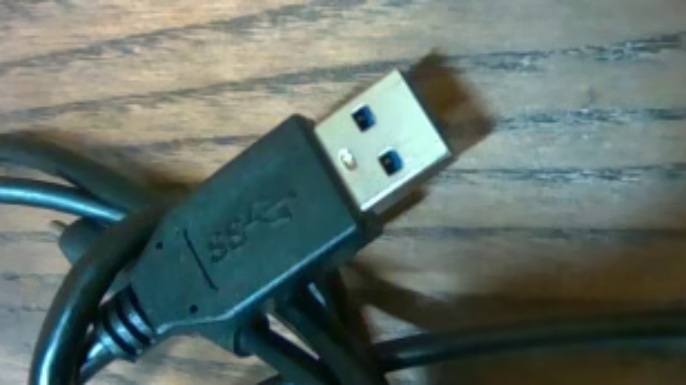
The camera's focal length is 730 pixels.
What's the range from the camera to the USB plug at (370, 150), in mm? 83 mm.
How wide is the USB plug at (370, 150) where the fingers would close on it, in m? 0.017 m.
